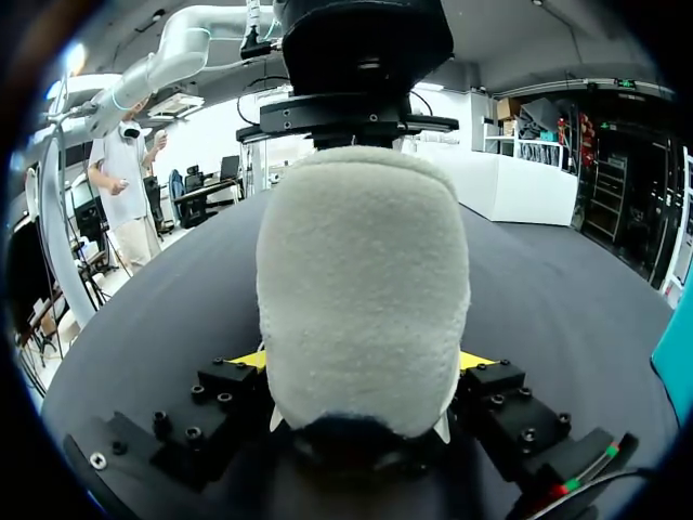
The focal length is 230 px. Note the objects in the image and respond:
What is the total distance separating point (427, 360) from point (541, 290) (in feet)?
0.753

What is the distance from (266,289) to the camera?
6.0 cm

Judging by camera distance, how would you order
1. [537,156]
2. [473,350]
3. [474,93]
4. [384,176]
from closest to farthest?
1. [384,176]
2. [473,350]
3. [537,156]
4. [474,93]

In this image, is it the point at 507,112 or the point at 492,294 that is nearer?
the point at 492,294

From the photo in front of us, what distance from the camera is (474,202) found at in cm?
47.0

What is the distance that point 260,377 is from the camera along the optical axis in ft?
0.253

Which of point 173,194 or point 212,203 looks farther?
point 212,203

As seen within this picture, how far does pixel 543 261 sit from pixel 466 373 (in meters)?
0.287

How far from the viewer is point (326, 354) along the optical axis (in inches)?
2.21

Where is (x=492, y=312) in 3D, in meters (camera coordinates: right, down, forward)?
(0.114, 0.040, 0.175)

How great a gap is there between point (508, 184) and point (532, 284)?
265 millimetres

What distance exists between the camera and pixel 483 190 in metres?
0.427

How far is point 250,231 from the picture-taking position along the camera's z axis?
0.381 meters

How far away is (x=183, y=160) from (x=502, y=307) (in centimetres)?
606.8

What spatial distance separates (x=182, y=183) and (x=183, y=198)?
117.2 centimetres

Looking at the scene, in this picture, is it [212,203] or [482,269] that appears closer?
[482,269]

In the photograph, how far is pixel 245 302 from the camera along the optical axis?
0.194 metres

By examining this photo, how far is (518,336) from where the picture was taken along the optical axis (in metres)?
0.146

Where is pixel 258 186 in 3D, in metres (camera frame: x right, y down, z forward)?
(-1.000, -0.763, 1.918)

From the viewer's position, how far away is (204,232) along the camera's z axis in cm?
40.2

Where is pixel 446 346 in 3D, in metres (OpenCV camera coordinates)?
(0.023, 0.022, 0.058)

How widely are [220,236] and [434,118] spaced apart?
0.404 metres

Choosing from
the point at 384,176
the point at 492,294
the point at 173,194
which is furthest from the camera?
the point at 173,194
